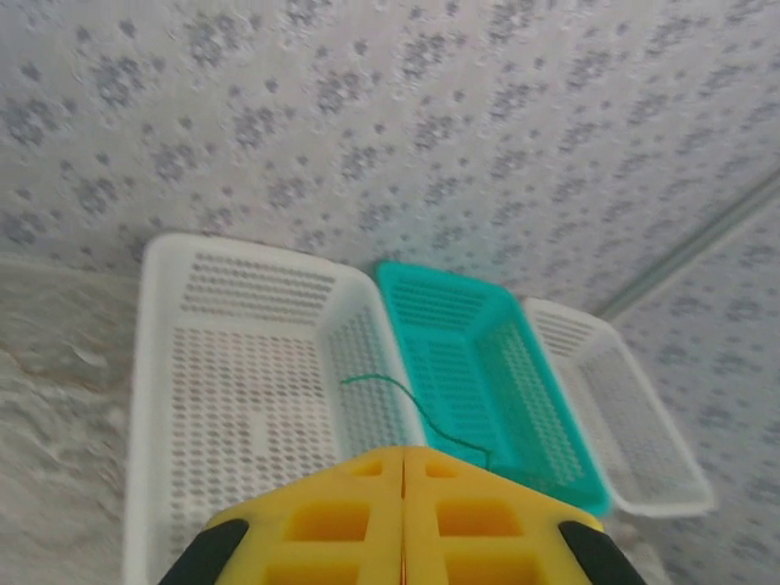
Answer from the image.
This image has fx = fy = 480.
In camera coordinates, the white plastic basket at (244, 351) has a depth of 558 mm.
